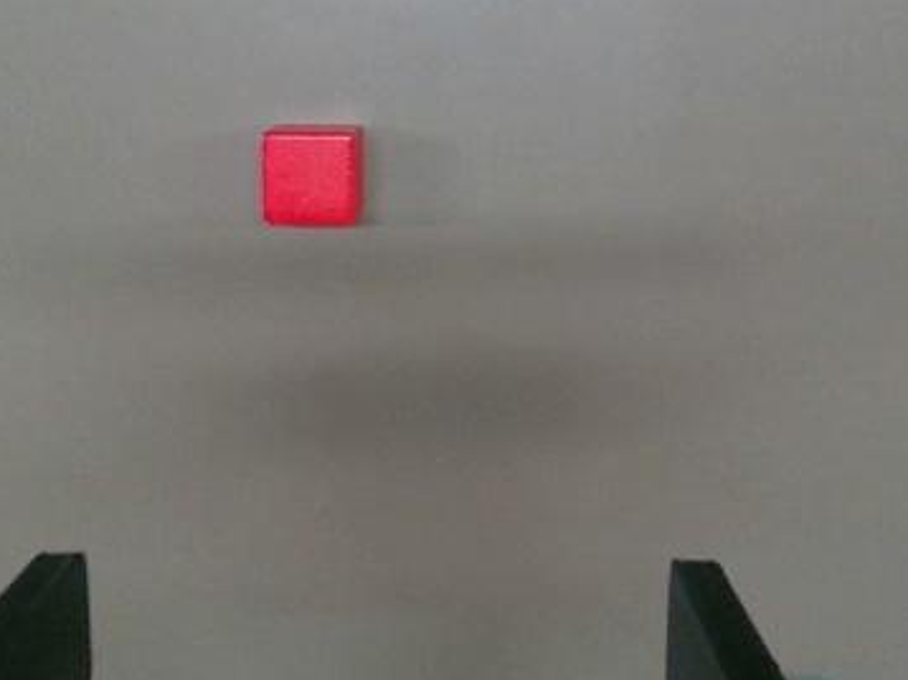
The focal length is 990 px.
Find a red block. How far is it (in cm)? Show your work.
Pixel: (310, 161)
Edges: (262, 175), (361, 175)
Size in pixels = 361 - 262 = 99 px
Physical size: about 5.2 cm
Depth = focal length * physical size / size in pixels = 990 * 5.2 / 99 = 52.0 cm
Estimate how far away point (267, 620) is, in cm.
60.7
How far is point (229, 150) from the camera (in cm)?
55.8
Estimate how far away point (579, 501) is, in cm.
59.3
